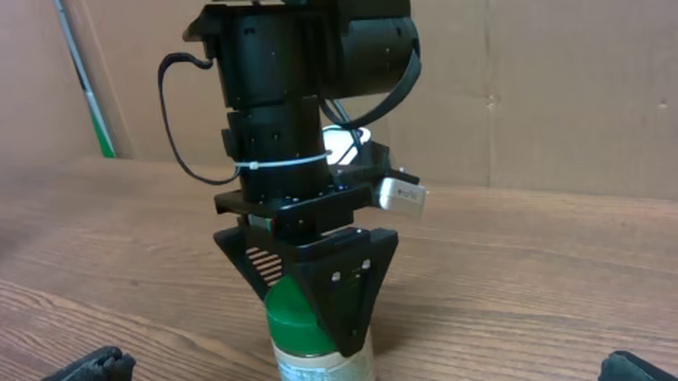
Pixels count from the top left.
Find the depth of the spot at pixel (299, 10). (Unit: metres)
The camera is 0.268 m from the spot at pixel (299, 10).
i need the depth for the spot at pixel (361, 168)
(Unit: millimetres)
Somewhere near 332 mm.
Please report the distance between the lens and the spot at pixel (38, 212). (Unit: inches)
Close to 30.9 in.
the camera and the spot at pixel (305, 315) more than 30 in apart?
no
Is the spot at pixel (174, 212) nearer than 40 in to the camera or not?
yes
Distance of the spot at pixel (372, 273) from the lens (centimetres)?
About 27.7 cm.
